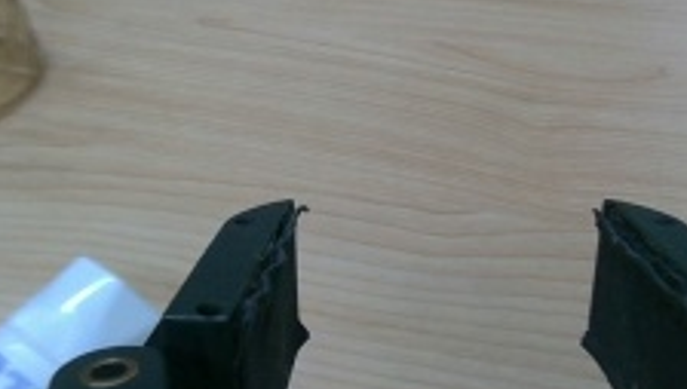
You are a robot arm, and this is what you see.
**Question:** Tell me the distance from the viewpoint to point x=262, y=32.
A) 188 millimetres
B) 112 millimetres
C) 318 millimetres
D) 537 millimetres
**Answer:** C) 318 millimetres

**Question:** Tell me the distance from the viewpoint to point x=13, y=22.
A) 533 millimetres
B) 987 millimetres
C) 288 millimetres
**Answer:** C) 288 millimetres

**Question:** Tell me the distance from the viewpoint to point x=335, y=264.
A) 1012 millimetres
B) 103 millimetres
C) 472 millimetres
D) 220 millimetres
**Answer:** D) 220 millimetres

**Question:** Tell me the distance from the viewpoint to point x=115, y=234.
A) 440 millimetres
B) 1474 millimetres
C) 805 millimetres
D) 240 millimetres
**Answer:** D) 240 millimetres

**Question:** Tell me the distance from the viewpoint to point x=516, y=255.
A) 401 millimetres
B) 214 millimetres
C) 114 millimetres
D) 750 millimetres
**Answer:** B) 214 millimetres

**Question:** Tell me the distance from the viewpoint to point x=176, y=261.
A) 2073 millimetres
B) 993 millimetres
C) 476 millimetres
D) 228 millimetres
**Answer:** D) 228 millimetres

